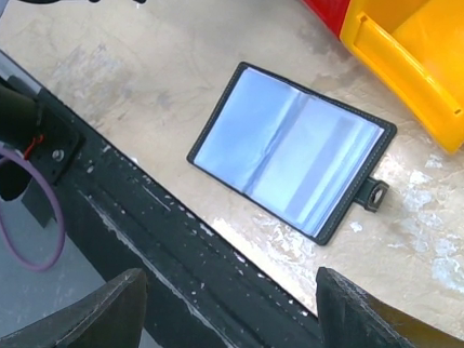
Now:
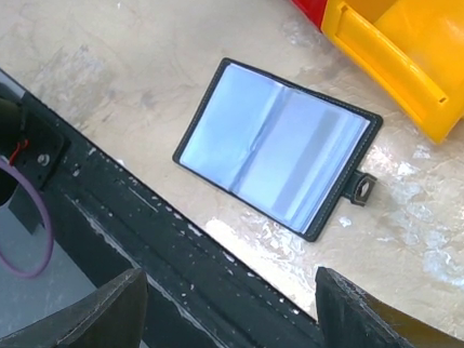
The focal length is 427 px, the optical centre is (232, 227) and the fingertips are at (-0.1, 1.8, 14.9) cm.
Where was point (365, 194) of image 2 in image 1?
[378, 201]
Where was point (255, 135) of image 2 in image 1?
[270, 139]
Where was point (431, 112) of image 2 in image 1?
[445, 123]
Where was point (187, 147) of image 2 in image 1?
[202, 148]
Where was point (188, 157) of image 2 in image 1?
[203, 158]
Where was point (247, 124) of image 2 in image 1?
[262, 128]
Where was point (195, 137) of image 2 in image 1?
[210, 139]
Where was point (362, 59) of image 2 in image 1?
[379, 69]
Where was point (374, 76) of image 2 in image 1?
[390, 85]
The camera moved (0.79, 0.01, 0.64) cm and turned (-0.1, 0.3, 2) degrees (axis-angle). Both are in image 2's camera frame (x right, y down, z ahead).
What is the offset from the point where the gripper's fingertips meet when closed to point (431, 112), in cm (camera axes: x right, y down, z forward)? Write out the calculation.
In image 1: (445, 123)
Lens distortion: small
Without the rotation = (445, 123) rotated by (0.1, -0.3, -2) degrees = (439, 115)
Shift in x = 439 − 431 = 8 px, too small to triangulate
Depth ≈ 24.8 cm
Right of the camera = (x − centre x) × depth / focal length = (431 − 232) × 24.8 / 427 = 11.6 cm
Down from the camera = (y − centre y) × depth / focal length = (112 − 227) × 24.8 / 427 = -6.7 cm
From the fingertips = (right, down, depth) − fingertips = (11.6, -6.7, 24.8) − (-0.1, 1.8, 14.9) = (11.7, -8.5, 9.9) cm
If I closed now, would that point be between the fingertips? no
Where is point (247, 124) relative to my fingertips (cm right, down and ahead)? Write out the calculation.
In image 1: (262, 128)
Lens distortion: small
Without the rotation = (262, 128) rotated by (0.1, -0.3, -2) degrees = (256, 126)
Shift in x = 256 − 247 = 9 px, too small to triangulate
Depth ≈ 34.9 cm
Right of the camera = (x − centre x) × depth / focal length = (247 − 232) × 34.9 / 427 = 1.2 cm
Down from the camera = (y − centre y) × depth / focal length = (124 − 227) × 34.9 / 427 = -8.4 cm
From the fingertips = (right, down, depth) − fingertips = (1.2, -8.4, 34.9) − (-0.1, 1.8, 14.9) = (1.3, -10.2, 20.0) cm
If I closed now, would that point be between the fingertips? no
